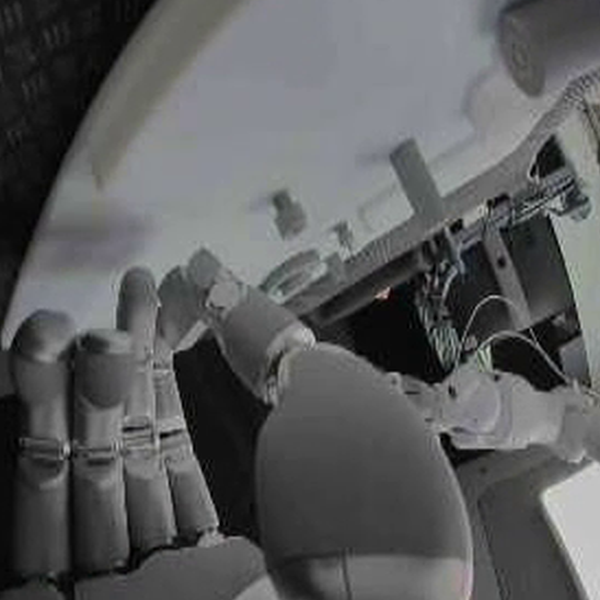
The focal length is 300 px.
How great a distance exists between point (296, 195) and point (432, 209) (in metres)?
0.065

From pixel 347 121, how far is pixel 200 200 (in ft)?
0.183

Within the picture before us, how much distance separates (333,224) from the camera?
0.254 m

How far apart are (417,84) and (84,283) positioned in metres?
0.155

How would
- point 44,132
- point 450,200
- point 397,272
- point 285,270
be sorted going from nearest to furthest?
1. point 44,132
2. point 285,270
3. point 450,200
4. point 397,272

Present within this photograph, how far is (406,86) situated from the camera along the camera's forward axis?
10.0 cm

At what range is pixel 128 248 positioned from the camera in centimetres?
11.5

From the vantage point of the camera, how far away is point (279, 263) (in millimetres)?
272

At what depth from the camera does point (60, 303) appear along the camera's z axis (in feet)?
0.367

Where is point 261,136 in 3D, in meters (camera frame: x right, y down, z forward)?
(-0.010, -0.039, 0.085)

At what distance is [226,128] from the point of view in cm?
7.3

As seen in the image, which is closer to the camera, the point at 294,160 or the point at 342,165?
the point at 294,160

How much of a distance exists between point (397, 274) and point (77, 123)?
5.117ft

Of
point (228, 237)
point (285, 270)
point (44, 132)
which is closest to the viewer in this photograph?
point (44, 132)

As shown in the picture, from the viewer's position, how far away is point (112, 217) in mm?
92

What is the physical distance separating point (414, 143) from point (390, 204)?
121mm

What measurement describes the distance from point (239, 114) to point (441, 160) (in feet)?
0.710

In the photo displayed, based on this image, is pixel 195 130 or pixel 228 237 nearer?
pixel 195 130

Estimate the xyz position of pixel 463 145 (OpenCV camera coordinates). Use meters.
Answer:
(0.137, -0.104, 0.226)

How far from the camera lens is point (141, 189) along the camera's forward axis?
0.234ft

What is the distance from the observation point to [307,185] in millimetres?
133

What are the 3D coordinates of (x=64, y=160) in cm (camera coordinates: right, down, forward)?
(-6.2, -3.5, 6.3)

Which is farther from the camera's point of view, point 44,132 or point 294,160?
point 294,160
